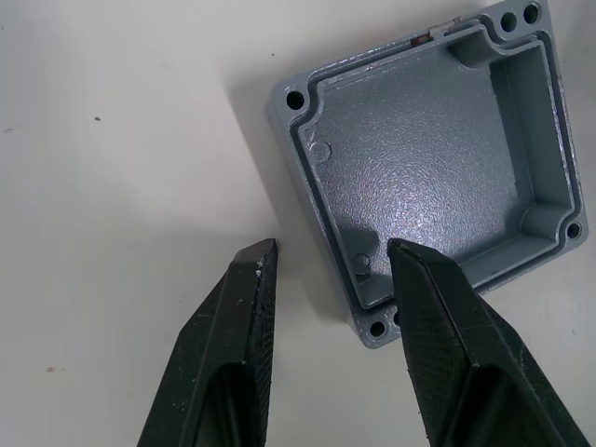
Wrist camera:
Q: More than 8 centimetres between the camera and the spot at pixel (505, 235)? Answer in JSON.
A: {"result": true}
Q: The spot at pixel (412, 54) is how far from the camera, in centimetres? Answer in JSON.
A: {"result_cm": 8.9}
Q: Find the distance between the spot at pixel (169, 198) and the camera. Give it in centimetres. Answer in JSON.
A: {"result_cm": 9.4}
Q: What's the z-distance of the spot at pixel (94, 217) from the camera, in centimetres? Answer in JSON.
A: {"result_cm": 9.1}
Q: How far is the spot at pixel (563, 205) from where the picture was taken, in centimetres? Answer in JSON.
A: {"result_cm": 10.5}
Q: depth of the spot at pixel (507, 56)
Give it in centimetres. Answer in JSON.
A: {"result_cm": 9.3}
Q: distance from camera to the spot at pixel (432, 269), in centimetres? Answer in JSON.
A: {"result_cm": 7.4}
